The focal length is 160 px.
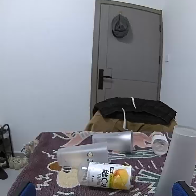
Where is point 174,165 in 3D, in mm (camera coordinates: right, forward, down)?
(142, 257, 119)

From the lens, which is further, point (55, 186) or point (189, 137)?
point (55, 186)

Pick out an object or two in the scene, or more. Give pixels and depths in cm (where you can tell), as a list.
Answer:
- tall frosted cup [176, 169]: 25.4 cm
- small clear bottle [159, 144]
- yellow-labelled bottle [105, 175]: 34.3 cm
- silver cup [113, 140]: 58.4 cm

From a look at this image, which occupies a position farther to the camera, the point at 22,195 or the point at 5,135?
the point at 5,135

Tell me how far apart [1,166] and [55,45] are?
5.087 ft

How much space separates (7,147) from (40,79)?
3.034ft

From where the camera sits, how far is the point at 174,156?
0.259 meters

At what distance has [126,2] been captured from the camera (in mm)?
1850

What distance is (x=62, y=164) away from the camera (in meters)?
0.451

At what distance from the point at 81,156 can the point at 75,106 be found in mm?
1496

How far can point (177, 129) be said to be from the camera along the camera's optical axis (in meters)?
0.278

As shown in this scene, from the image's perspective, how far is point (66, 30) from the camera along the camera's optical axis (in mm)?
1810

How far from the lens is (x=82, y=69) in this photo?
188.5cm

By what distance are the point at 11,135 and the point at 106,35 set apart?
1.688 meters

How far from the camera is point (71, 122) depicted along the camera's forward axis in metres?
1.933

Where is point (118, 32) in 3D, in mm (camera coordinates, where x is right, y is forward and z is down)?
(232, 1815, -780)

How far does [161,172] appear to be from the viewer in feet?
1.438
